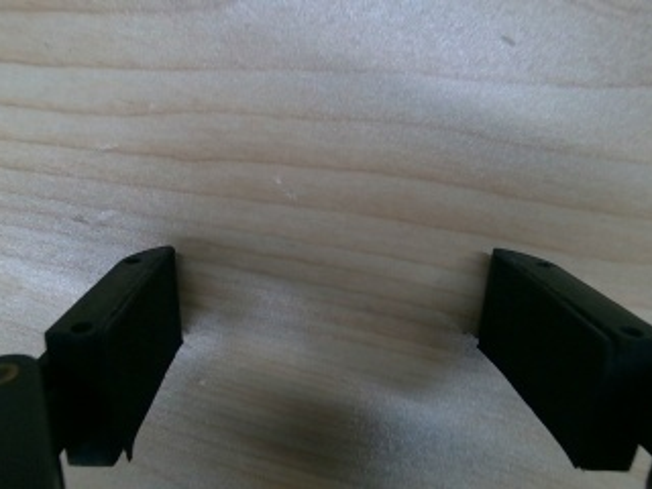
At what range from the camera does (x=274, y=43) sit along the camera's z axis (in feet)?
0.305

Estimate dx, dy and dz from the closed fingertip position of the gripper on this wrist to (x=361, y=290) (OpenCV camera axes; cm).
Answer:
(0.8, 0.4, -0.9)

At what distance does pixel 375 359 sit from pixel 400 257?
0.025 m

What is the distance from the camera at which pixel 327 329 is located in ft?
0.342

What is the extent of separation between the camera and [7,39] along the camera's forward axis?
88 millimetres

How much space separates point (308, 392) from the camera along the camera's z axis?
0.349ft

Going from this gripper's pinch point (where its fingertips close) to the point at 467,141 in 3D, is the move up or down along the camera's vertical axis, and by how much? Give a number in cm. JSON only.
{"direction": "up", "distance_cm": 2.9}

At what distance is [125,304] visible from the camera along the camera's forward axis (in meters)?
0.065

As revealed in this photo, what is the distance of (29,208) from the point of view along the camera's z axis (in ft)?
0.310

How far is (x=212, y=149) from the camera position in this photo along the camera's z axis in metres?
0.096

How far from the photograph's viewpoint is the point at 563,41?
0.321 ft

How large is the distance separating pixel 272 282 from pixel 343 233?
2.0 centimetres

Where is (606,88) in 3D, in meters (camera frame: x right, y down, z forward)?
(0.060, -0.034, 0.100)

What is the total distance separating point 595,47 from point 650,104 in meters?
0.018

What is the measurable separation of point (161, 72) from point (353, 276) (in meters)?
0.061

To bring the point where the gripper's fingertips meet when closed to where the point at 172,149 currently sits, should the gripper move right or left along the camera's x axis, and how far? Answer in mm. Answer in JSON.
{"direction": "left", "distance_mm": 34}

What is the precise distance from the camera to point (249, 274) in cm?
10.1

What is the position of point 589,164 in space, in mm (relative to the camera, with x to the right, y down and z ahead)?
(58, -18, 103)

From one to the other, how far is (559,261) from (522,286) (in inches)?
1.27

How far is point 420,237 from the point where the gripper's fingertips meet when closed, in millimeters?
25

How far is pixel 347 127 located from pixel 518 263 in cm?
4.4

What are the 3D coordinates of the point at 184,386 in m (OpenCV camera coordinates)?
(-0.034, 0.034, 0.104)
